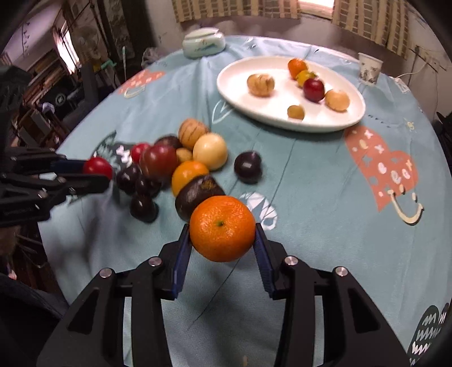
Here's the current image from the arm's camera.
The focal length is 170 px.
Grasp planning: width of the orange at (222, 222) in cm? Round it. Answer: 4 centimetres
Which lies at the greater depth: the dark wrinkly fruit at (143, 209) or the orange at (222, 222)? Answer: the dark wrinkly fruit
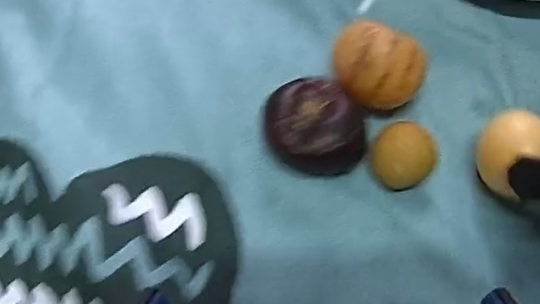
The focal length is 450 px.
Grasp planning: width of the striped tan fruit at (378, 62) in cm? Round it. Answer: 4 centimetres
